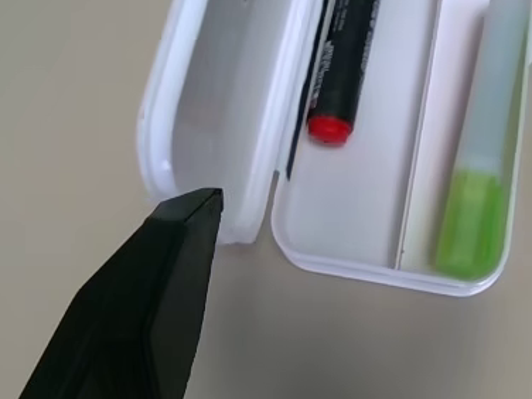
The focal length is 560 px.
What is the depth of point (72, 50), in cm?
25.8
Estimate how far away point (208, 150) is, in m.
0.160
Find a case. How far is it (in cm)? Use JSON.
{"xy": [357, 212], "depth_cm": 21.6}
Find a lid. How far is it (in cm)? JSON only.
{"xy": [224, 81], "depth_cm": 16.3}
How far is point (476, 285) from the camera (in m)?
0.201
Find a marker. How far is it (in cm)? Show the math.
Pixel: (347, 48)
Opposite edges: (335, 6), (376, 15)
Size in the image = √((376 − 335)² + (15 − 6)²) = 42 px
True size ≈ 1.7 cm
Depth = focal length × true size / size in the image = 560 × 1.7 / 42 = 22.7 cm
